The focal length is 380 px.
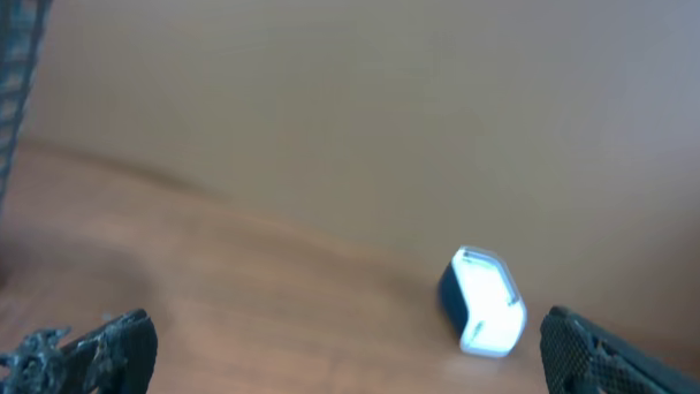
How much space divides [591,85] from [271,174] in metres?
0.532

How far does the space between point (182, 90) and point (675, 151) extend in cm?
82.0

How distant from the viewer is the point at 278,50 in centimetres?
54.8

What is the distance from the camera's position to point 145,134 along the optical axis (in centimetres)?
58.3

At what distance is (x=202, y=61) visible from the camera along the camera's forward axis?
550 mm

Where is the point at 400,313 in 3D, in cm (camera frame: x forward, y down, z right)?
(51.1, 16.0, 6.8)

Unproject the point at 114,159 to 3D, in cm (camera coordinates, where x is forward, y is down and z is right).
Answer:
(59.4, -6.0, -37.6)

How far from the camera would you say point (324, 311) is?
1.499 ft

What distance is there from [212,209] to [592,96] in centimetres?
63.2

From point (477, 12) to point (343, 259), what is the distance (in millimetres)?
421

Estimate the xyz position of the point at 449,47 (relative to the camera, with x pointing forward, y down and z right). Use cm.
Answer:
(55.7, -22.3, 14.9)

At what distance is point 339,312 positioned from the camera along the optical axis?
18.30 inches

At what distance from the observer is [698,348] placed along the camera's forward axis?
31.18 inches

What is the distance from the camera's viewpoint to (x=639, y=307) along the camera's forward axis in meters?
0.750

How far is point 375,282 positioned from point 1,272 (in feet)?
1.395

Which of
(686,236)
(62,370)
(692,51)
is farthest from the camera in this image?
(686,236)

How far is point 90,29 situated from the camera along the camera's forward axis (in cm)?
52.6

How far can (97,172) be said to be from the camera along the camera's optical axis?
1.852 feet

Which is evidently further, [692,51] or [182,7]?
[692,51]

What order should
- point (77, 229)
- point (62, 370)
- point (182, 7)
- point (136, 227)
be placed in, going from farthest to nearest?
1. point (182, 7)
2. point (136, 227)
3. point (77, 229)
4. point (62, 370)

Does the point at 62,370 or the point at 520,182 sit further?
the point at 520,182

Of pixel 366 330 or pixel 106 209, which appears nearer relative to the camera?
pixel 366 330

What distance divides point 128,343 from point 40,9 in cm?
29.5
